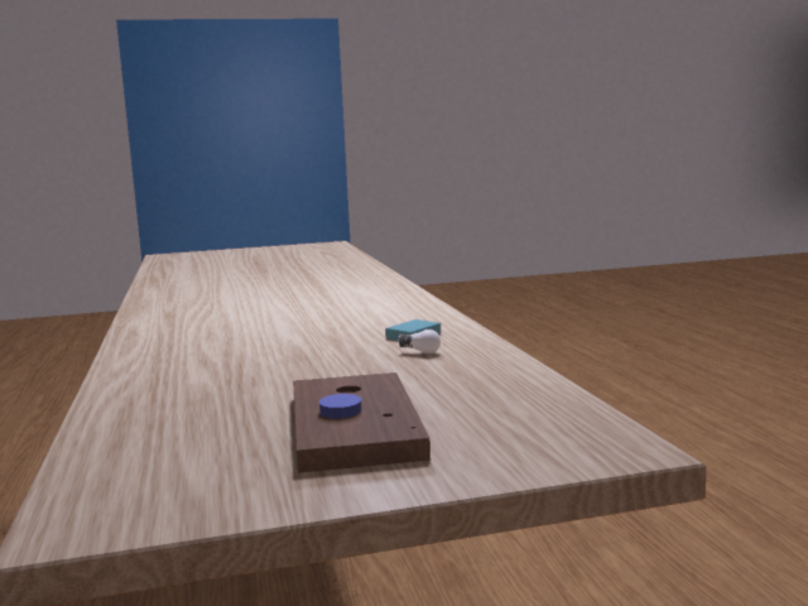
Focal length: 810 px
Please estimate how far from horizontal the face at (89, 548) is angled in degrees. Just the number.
0
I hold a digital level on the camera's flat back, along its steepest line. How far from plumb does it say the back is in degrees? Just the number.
11
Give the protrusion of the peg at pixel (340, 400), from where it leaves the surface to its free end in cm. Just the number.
1
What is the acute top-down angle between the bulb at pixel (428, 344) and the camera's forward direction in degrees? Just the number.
72
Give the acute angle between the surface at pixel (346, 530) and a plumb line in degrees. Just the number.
0
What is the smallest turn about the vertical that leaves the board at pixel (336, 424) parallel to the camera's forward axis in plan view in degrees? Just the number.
8
